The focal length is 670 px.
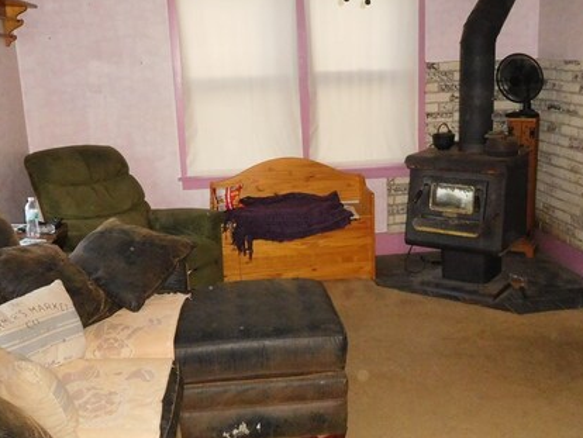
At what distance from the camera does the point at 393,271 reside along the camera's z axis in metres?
4.85

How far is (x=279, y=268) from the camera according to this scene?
457 centimetres

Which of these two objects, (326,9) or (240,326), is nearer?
(240,326)

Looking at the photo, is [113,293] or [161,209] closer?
[113,293]

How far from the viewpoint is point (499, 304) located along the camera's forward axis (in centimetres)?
410

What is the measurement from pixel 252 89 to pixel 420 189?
1462mm

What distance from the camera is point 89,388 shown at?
229 cm

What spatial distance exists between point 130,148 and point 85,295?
95.5 inches

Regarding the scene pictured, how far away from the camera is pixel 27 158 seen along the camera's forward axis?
4.19m

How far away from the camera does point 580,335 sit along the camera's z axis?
3651 millimetres

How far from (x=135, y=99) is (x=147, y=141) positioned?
31 centimetres

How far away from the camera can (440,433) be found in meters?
2.79

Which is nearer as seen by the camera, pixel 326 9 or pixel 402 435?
pixel 402 435

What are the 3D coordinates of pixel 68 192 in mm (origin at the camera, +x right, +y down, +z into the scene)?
(-1360, -161, 4213)

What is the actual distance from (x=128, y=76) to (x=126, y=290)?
7.96 feet

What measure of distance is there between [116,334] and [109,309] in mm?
199

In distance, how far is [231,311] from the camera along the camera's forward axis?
285 cm

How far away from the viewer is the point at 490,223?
411 centimetres

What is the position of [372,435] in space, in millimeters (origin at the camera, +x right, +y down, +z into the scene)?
(341, 913, 2797)

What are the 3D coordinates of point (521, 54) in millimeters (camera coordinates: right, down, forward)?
(1719, -1230, 4963)

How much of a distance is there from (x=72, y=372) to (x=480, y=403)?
176 cm
